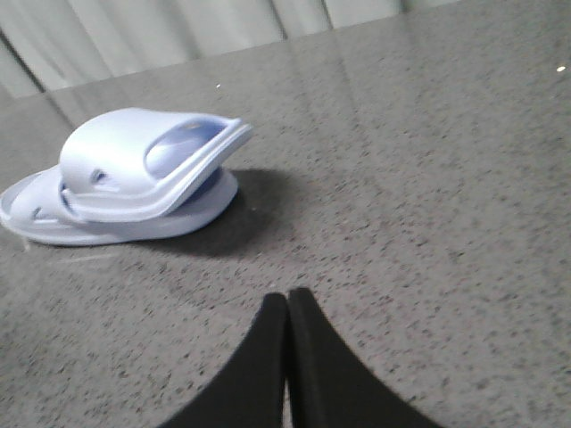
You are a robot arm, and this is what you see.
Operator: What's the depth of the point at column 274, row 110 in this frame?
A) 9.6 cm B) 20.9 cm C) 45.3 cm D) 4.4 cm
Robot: C
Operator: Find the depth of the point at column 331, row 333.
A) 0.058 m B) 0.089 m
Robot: B
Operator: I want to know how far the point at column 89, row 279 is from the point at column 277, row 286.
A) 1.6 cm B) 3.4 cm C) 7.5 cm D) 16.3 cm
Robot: D
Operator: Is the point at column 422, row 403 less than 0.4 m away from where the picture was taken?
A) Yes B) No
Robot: A
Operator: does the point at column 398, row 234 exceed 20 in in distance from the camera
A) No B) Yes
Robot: A
